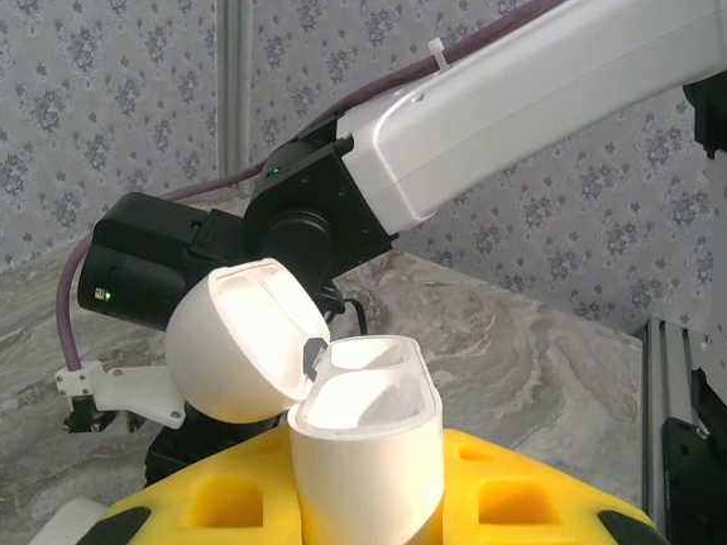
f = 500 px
pixel column 353, row 481 camera distance - 60 mm
the charging case at column 366, row 455 camera distance - 59 mm
pixel column 632, row 61 camera distance - 210 mm
pixel column 424, row 459 camera distance - 63 mm
pixel column 23, row 425 camera distance - 408 mm
pixel column 549, row 194 camera distance - 693 mm
sensor-to-pixel column 677, row 1 distance - 198 mm
camera depth of pixel column 89, row 445 - 402 mm
